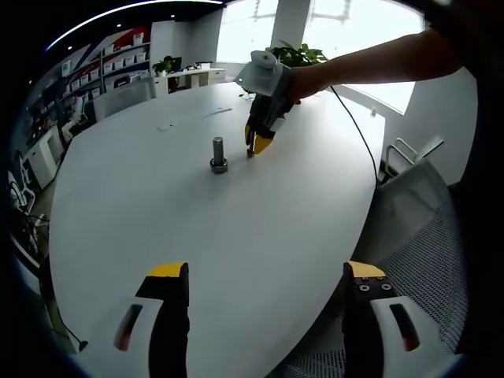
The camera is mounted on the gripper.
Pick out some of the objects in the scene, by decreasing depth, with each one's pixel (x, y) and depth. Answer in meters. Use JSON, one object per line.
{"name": "white desk", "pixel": [203, 76], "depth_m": 2.131}
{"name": "green potted plant", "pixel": [161, 68], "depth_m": 1.728}
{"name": "metal bolt", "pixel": [219, 163], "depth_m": 0.300}
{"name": "white desk", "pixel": [265, 239], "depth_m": 0.223}

